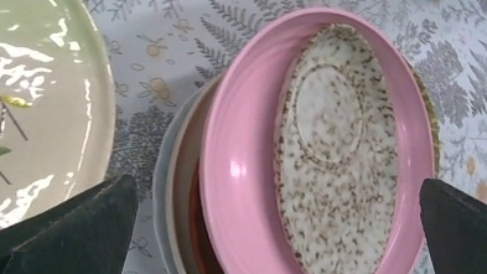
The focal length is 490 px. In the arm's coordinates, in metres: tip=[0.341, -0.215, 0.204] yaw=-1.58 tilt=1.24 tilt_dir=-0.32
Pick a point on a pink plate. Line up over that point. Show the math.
Pink plate: pixel (237, 170)
Spot straight below the gripper: (73, 215)
Offset right in the image ≈ 0.060 m
Offset up in the image ≈ 0.024 m
Image right, in the arm's axes = (cos(yaw), sin(yaw)) = (cos(-1.58), sin(-1.58)) = (-0.009, -1.000)
Image up, in the arm's axes = (-sin(yaw), cos(yaw)) = (1.000, -0.009)
Move = offset right * image right + offset up * image up = 0.060 * (-0.009, -1.000) + 0.024 * (1.000, -0.009) = (0.023, -0.060) m
New position = tip + move = (0.341, -0.215) + (0.023, -0.060) = (0.364, -0.275) m
Distance to move = sqrt(0.023^2 + (-0.060)^2) = 0.064 m
Lined up to begin with (within 0.02 m)? 0.064 >= 0.02, so no
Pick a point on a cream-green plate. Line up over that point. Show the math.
Cream-green plate: pixel (6, 98)
Spot straight below the gripper: (73, 215)
Offset right in the image ≈ -0.051 m
Offset up in the image ≈ 0.052 m
Image right, in the arm's axes = (cos(yaw), sin(yaw)) = (cos(-1.58), sin(-1.58)) = (-0.009, -1.000)
Image up, in the arm's axes = (-sin(yaw), cos(yaw)) = (1.000, -0.009)
Move = offset right * image right + offset up * image up = -0.051 * (-0.009, -1.000) + 0.052 * (1.000, -0.009) = (0.052, 0.051) m
New position = tip + move = (0.341, -0.215) + (0.052, 0.051) = (0.393, -0.164) m
Distance to move = sqrt(0.052^2 + 0.051^2) = 0.073 m
Lined up to begin with (within 0.02 m)? 0.073 >= 0.02, so no
